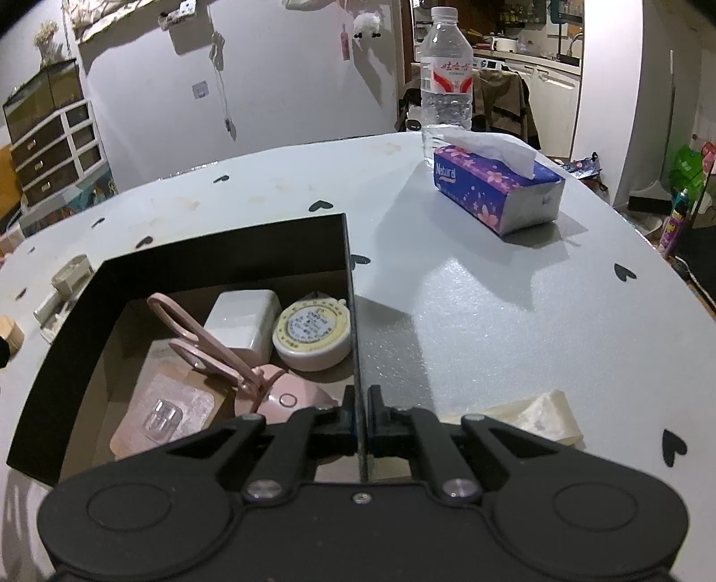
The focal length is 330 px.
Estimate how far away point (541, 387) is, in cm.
17.7
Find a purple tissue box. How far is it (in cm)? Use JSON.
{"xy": [505, 201], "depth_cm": 25.6}
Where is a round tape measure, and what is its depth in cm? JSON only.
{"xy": [312, 332], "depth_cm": 19.8}
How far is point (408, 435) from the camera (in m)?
0.086
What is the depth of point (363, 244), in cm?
29.2
